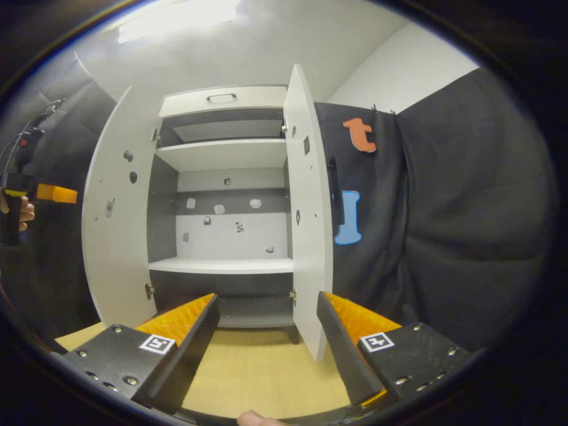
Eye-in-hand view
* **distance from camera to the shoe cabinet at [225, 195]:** 876 mm
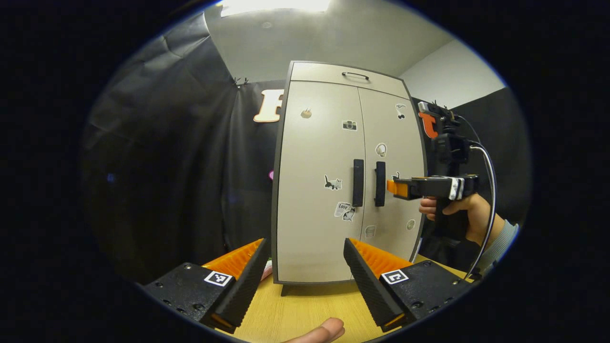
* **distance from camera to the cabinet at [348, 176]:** 405 mm
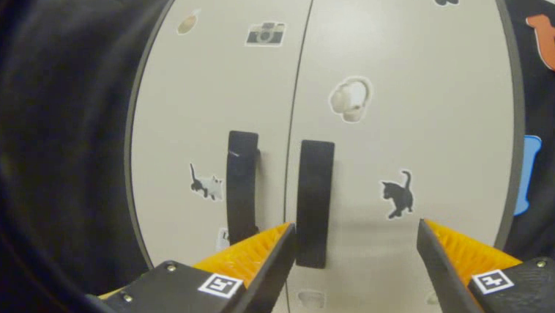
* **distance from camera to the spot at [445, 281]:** 76 mm
